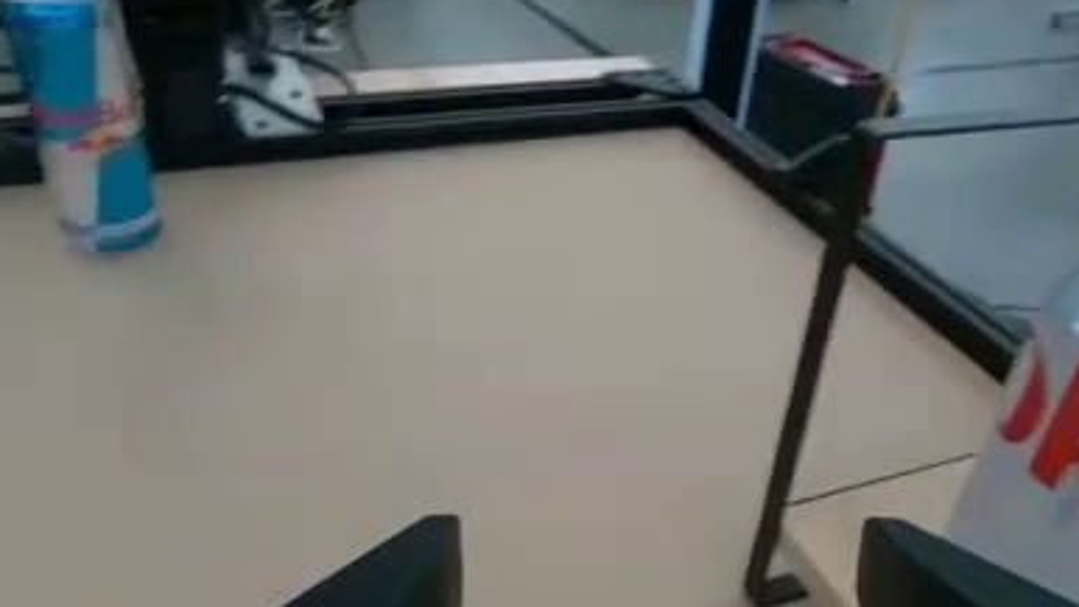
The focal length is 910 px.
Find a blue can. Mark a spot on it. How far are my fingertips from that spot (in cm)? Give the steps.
Where the fingertips would meet: pixel (673, 559), depth ≈ 10.9 cm
Blue can: pixel (57, 4), depth ≈ 42.9 cm
Forward = object depth - fingertip depth = 42.9 - 10.9 = 32.0 cm
Right of the fingertips ≈ -26.3 cm
Down from the fingertips ≈ -21.0 cm
Total distance = √(forward² + right² + down²) = √(32.0² + (-26.3)² + (-21.0)²) = 46.4 cm
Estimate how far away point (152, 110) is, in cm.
57.9
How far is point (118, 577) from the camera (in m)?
0.323
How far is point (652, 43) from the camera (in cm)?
350.6
